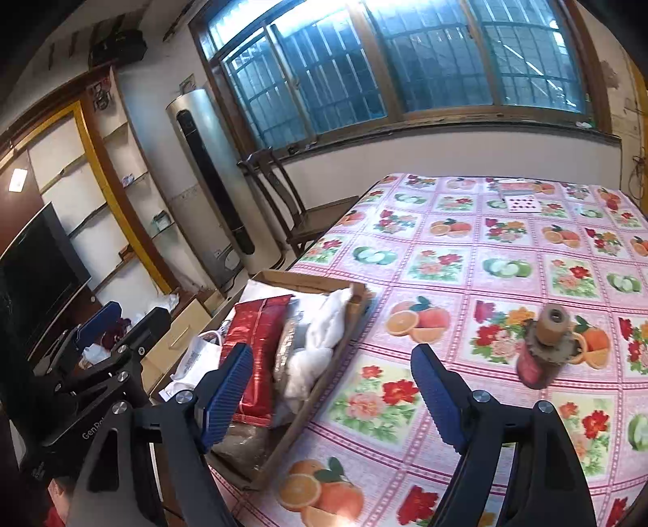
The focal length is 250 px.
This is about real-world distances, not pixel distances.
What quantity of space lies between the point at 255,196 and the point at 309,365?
211.0 cm

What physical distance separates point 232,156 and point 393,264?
6.067 ft

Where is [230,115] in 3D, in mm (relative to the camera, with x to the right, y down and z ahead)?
(-853, -1397, 1664)

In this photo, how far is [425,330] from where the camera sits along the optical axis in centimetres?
30.2

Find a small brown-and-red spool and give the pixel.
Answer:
(545, 349)

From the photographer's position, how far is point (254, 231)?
2.003 meters

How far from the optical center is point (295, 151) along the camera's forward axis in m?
1.703

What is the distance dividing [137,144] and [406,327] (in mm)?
2129

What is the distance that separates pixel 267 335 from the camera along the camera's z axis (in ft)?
0.863

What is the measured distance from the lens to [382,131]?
1256 millimetres

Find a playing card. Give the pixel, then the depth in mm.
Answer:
[523,204], 425 mm

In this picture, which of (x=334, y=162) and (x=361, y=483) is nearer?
(x=361, y=483)

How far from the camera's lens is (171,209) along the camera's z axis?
1.615m

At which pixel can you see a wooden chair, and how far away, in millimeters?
[308,211], 1644 millimeters

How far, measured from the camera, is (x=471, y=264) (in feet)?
1.181

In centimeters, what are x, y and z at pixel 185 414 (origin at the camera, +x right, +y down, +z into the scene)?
(-5.0, 4.6, 6.5)

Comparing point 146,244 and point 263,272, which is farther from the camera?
point 146,244

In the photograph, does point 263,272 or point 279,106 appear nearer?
point 263,272

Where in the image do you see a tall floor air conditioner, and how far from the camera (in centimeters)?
(211, 183), 167.1 centimeters

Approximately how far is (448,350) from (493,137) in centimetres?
126.9

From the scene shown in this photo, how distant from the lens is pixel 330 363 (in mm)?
268
